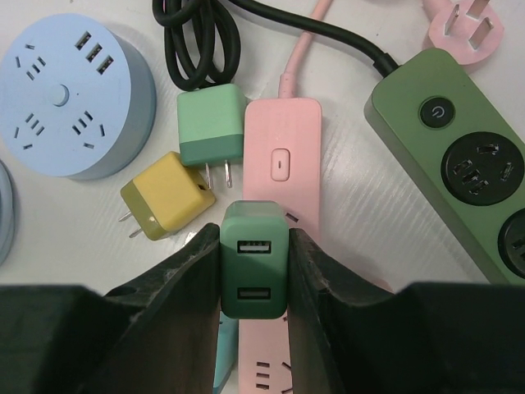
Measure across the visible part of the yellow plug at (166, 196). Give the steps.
Real size ~ 4.8 cm
Edge pixels: (136, 219), (198, 173)
Size in the image = sqrt((198 - 136)**2 + (219 - 173)**2) = 77 px
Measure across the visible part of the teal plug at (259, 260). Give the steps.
Real size ~ 2.4 cm
Edge pixels: (221, 260), (287, 260)
Size in the image = 287 - 221 = 66 px
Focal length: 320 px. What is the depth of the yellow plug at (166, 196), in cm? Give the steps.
Depth = focal length * real size / size in the image = 320 * 4.8 / 77 = 19.9 cm
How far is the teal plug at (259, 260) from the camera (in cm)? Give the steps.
Depth = focal length * real size / size in the image = 320 * 2.4 / 66 = 11.6 cm
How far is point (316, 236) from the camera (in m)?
0.177
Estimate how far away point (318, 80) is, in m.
0.204
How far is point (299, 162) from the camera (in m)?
0.179
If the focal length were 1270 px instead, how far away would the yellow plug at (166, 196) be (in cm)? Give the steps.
Depth = focal length * real size / size in the image = 1270 * 4.8 / 77 = 79.2 cm
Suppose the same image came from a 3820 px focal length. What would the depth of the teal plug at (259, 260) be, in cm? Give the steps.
Depth = focal length * real size / size in the image = 3820 * 2.4 / 66 = 138.9 cm
